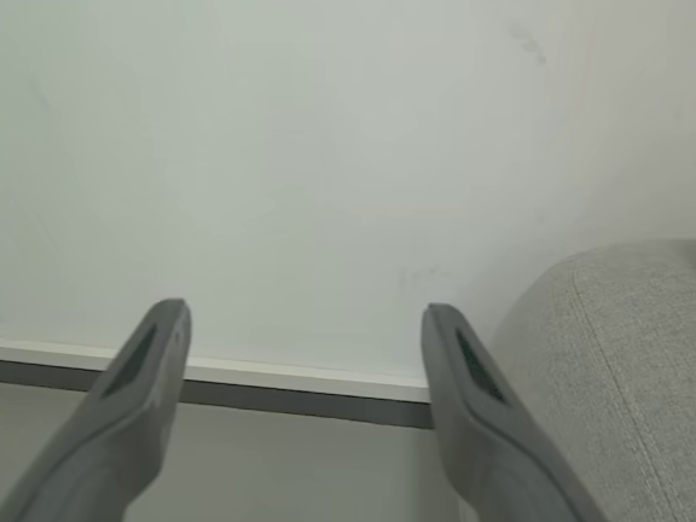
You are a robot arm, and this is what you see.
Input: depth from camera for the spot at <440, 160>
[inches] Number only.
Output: 20.9
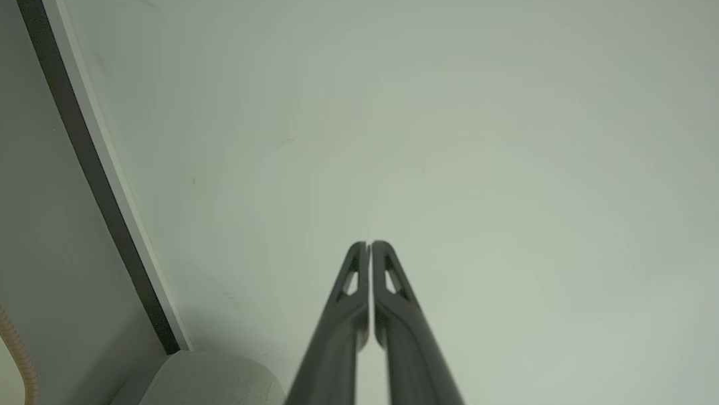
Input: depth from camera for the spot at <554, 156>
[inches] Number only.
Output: 19.1
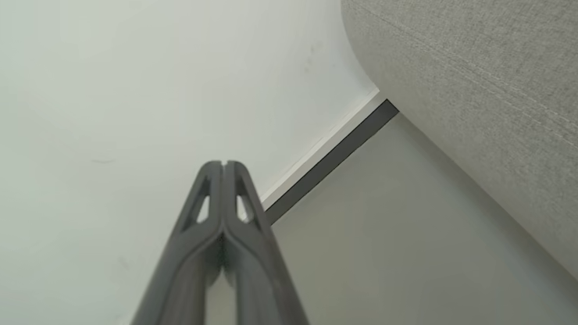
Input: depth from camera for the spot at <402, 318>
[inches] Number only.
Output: 21.6
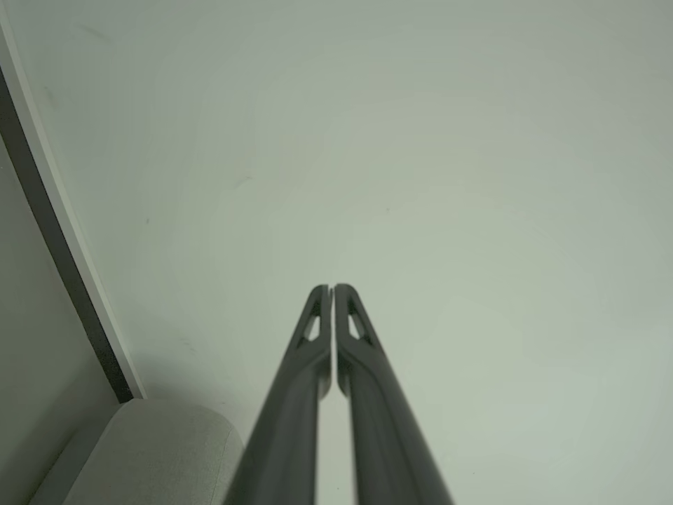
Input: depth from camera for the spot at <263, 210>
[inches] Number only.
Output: 19.8
